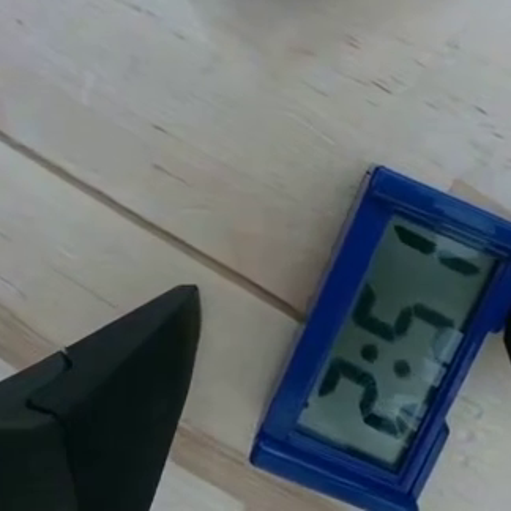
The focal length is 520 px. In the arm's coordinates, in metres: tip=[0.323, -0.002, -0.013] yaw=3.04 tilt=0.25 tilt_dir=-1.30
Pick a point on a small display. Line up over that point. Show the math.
Small display: at (398, 343)
Spot straight below the gripper: (365, 309)
Offset right in the image ~ 0.006 m
Offset up in the image ~ -0.004 m
Image right, in the arm's axes = (cos(yaw), sin(yaw)) = (cos(3.04), sin(3.04)) = (-0.995, 0.101)
Image up, in the arm's axes = (-sin(yaw), cos(yaw)) = (-0.101, -0.995)
Move = offset right * image right + offset up * image up = 0.006 * (-0.995, 0.101) + (-0.004) * (-0.101, -0.995) = (-0.006, 0.005) m
Target = tip + move = (0.323, -0.002) + (-0.006, 0.005) = (0.317, 0.003) m
Distance to move = sqrt((-0.006)**2 + 0.005**2) = 0.008 m
Lined up to begin with (within 0.02 m)? 0.008 < 0.02, so yes
